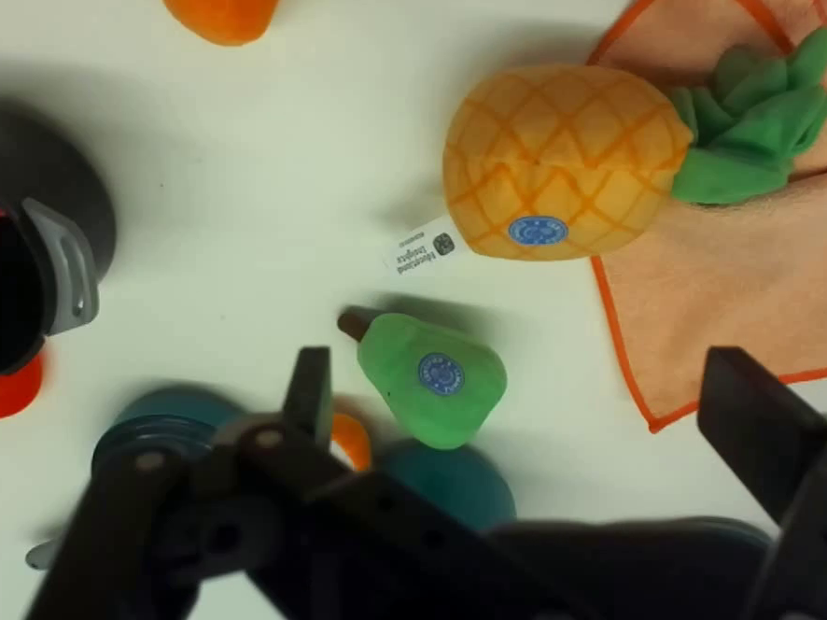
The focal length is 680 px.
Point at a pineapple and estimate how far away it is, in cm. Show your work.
Pixel: (576, 145)
Opposite edges: (443, 176), (820, 127)
Span in pixels = sqrt((820 - 443)^2 + (176 - 127)^2) = 380 px
True span: about 14.8 cm
Distance from the camera = focal length * true span / span in pixels = 680 * 14.8 / 380 = 26.5 cm
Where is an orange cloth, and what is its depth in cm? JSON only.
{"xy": [775, 275], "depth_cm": 34.3}
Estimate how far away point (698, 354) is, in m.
0.382
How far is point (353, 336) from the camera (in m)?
0.391
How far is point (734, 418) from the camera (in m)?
0.145
